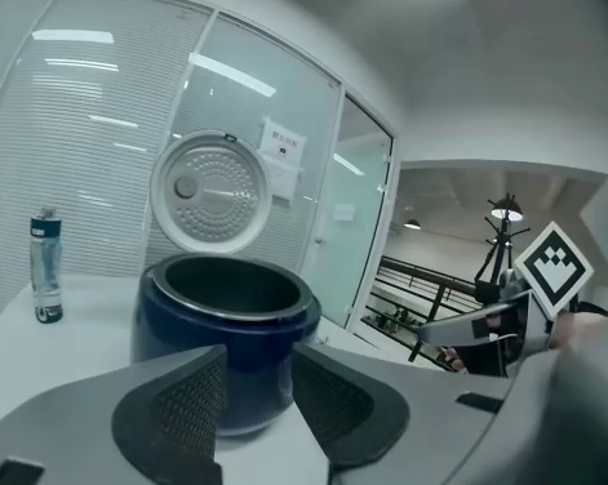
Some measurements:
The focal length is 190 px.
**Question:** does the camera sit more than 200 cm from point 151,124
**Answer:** No.

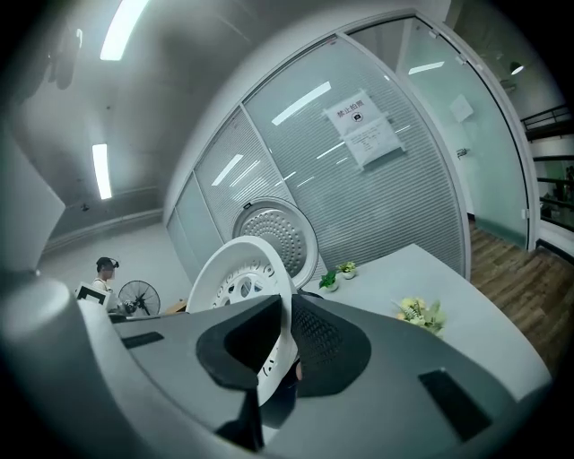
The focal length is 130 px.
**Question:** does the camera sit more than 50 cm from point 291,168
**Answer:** Yes.

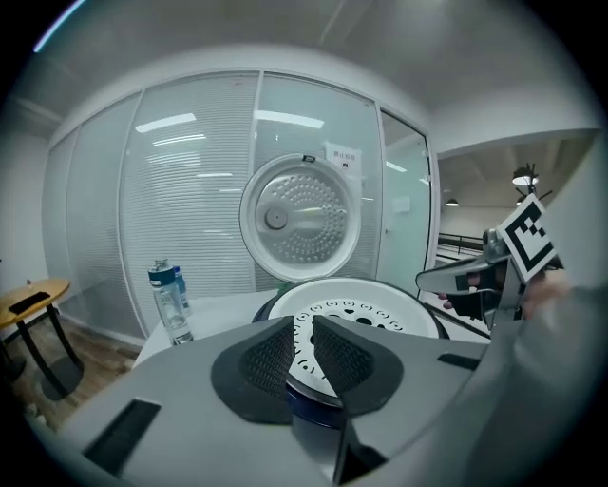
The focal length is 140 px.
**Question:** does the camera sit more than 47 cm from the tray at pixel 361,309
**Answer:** No.

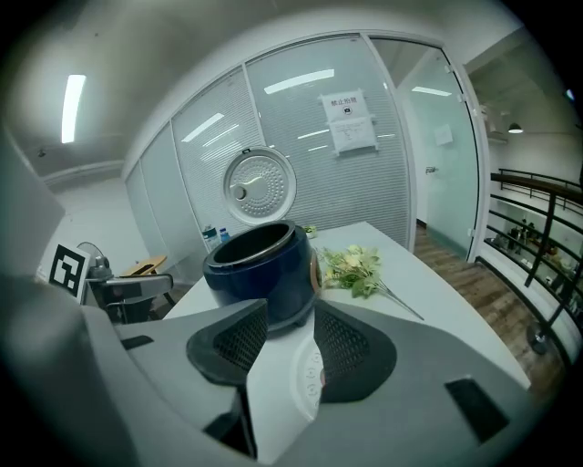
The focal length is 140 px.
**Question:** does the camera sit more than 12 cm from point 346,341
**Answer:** No.

